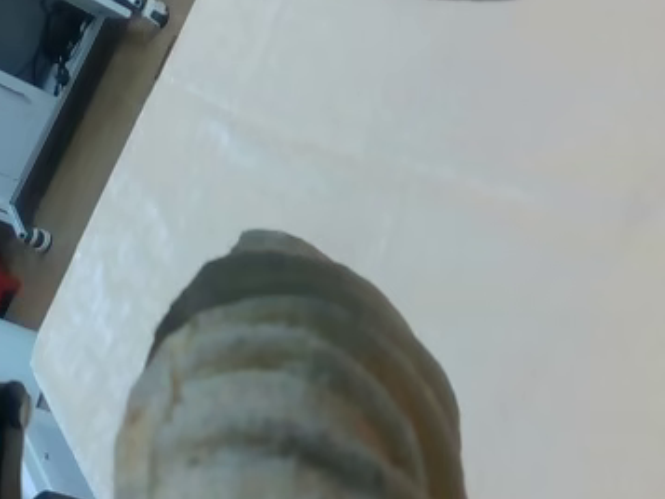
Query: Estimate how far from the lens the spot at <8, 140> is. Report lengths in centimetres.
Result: 360.8 centimetres.
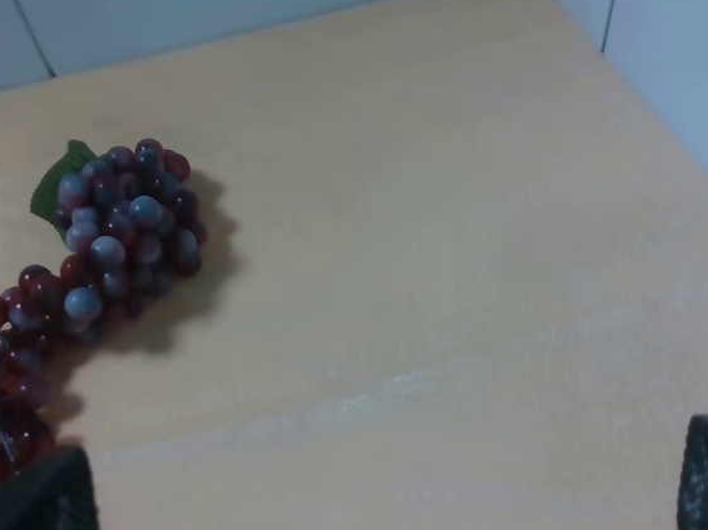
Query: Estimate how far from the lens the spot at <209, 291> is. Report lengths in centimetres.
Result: 47.3 centimetres.
